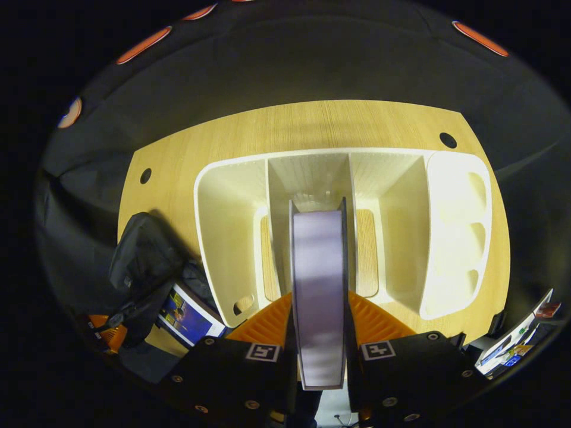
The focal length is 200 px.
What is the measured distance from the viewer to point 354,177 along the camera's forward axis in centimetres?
20.7

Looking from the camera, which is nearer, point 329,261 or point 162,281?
point 329,261

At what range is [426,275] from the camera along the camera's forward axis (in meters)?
0.146

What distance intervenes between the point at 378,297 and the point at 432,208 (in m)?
0.207

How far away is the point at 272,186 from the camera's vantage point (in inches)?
7.24

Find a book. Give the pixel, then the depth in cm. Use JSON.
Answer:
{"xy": [318, 280], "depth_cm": 11.7}

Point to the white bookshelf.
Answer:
[444, 226]

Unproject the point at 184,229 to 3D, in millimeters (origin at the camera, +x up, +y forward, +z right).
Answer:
(-35, 371, -220)

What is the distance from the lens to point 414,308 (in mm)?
162

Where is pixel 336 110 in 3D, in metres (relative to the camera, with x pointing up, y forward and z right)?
(0.268, 0.360, 0.106)

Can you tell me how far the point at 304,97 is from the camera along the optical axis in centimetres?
34.5

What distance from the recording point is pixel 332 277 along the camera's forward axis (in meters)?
0.115

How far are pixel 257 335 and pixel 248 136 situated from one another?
411mm

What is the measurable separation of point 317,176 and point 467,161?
0.174m

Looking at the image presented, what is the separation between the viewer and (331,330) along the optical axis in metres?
0.101

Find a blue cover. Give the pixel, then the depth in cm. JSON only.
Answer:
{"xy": [188, 314], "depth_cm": 30.3}

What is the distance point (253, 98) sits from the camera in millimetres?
339

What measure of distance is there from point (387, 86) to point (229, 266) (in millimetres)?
474

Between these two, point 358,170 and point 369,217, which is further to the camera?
point 369,217

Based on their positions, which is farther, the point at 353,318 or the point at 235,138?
the point at 235,138
